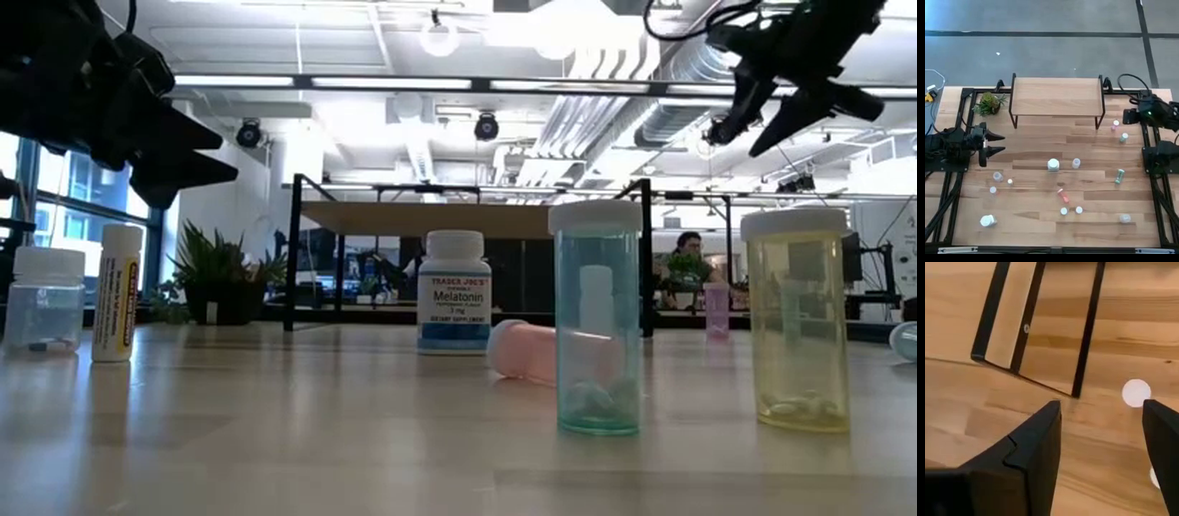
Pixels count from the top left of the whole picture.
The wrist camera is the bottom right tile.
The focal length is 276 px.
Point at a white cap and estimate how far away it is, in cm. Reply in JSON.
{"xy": [1137, 390], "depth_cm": 25.6}
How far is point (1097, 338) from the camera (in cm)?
35.2
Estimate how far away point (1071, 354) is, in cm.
35.8
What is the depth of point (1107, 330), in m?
0.35
